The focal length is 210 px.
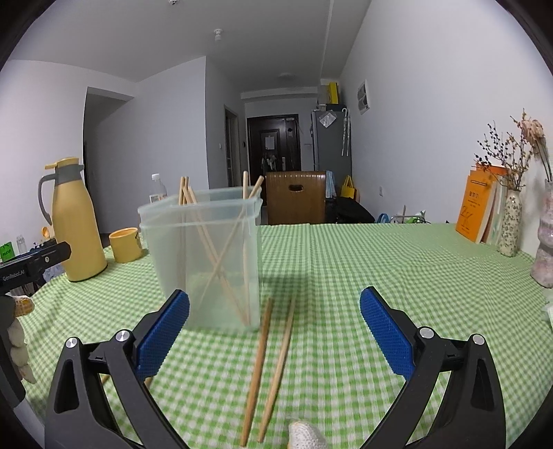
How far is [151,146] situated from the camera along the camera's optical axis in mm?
2648

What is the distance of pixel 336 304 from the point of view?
1.018ft

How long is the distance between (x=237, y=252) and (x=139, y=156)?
343.7 cm

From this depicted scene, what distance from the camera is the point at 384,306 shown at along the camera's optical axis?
8.7cm

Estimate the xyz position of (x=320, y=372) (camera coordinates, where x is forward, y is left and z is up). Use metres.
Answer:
(0.191, -0.050, -0.156)

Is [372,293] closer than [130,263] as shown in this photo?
Yes

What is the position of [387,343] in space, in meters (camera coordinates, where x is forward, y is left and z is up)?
(0.074, -0.049, -0.050)

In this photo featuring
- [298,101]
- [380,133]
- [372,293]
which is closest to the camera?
[372,293]

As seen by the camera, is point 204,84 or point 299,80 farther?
point 299,80

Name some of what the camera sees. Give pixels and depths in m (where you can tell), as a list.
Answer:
- clear plastic container (204, 256)
- green checked tablecloth (380, 263): 0.426 m

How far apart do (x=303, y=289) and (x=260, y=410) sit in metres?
0.232

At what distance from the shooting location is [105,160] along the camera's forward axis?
2.788 meters

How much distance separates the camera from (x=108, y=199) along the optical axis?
117.78 inches

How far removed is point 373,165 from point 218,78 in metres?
2.752

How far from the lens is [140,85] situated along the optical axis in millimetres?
2376

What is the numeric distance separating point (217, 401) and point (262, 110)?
201.36 inches

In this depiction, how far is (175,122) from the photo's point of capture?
2.517 meters

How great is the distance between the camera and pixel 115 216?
10.070ft
